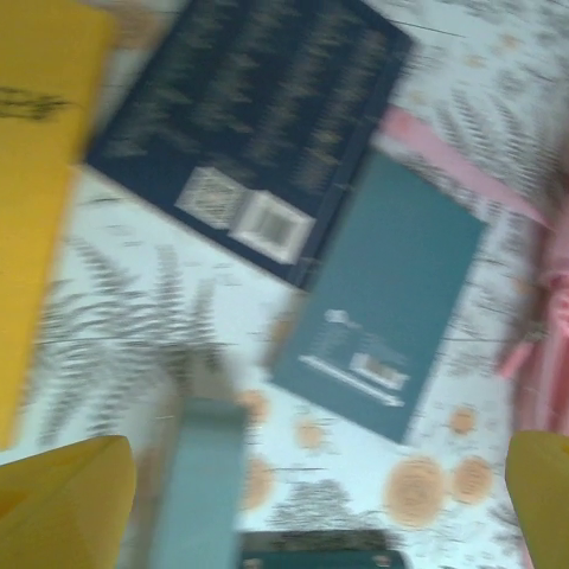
Splitting the image with a vertical line between the teal book seen at [358, 356] and the yellow book seen at [16, 64], is the yellow book seen at [16, 64] in the left or right part?
left
From the camera's viewpoint, should the teal book seen at [358, 356] be moved left or right to close the sideways gap to the yellow book seen at [16, 64]?
left
